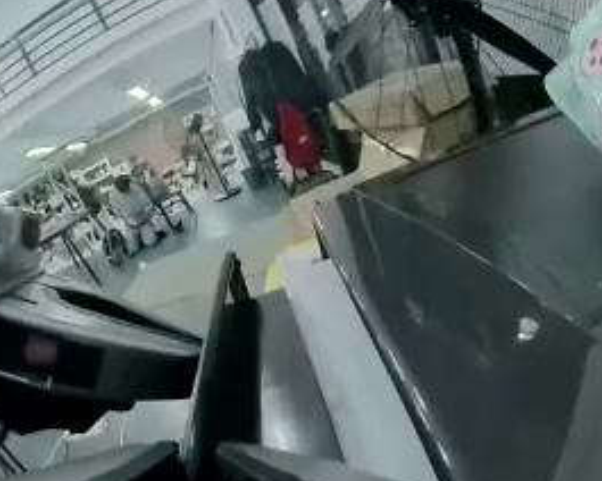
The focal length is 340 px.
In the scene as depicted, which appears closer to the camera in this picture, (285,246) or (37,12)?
(285,246)

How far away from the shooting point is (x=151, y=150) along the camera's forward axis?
4527 mm

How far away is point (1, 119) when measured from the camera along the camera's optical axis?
3.761 meters

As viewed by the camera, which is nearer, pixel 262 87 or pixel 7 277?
pixel 7 277

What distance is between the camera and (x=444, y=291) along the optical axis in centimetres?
11.8

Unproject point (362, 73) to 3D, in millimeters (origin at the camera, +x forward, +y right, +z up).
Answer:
(2314, 447, 1124)

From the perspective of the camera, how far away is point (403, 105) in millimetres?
1162

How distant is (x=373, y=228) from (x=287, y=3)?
10.940 ft

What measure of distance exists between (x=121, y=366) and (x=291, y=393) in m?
0.071

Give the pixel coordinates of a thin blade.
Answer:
[216,323]

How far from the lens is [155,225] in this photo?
13.117 feet

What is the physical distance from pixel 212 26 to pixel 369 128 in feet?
13.060

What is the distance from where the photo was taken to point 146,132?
4463mm

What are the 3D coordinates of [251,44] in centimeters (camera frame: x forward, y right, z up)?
(309.2, -39.3, 188.4)

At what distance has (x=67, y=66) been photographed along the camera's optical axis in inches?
152.34

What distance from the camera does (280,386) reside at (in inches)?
5.09

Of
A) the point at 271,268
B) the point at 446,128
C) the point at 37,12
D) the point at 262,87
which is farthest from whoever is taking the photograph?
the point at 37,12

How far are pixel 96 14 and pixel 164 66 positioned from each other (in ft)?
4.127
